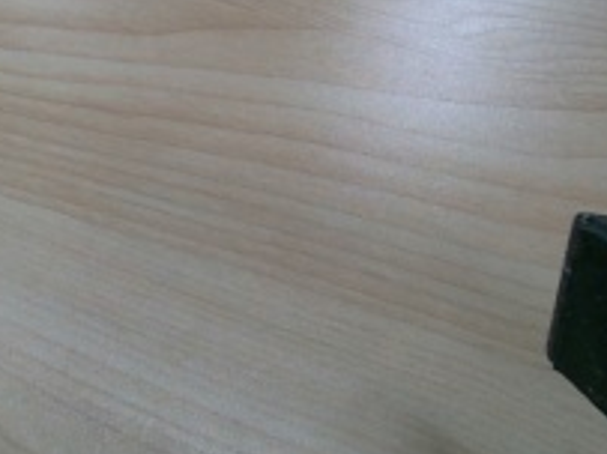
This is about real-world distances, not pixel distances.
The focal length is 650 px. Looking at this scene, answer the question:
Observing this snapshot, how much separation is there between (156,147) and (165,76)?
25mm

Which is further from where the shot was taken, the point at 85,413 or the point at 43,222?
the point at 43,222

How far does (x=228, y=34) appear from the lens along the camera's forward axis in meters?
0.175

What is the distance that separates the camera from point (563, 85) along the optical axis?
180mm

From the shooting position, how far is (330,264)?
0.136 m

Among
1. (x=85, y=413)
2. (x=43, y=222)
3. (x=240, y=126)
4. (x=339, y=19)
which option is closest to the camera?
(x=85, y=413)

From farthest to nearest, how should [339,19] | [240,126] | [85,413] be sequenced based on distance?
1. [339,19]
2. [240,126]
3. [85,413]

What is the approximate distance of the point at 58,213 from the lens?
0.132 m

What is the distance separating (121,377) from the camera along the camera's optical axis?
11.4 centimetres

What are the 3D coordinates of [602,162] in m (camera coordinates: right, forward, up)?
(0.068, 0.165, 0.015)

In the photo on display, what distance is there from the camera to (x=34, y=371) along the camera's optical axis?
0.365 ft

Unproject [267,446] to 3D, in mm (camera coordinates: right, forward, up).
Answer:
(-6, 111, -37)

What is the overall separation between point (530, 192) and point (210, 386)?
0.279 feet

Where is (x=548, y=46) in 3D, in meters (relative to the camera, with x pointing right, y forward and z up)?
(0.065, 0.189, 0.049)

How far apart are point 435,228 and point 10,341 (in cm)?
9.0

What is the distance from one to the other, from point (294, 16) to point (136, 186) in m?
0.075

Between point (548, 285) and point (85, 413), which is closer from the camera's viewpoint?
point (85, 413)

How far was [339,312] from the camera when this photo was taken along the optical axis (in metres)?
0.129

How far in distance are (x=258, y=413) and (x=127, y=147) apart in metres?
0.068

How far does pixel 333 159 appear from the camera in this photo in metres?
0.153

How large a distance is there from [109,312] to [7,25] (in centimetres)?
9.5

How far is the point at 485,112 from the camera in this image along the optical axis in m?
0.170

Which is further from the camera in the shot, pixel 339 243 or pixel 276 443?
pixel 339 243
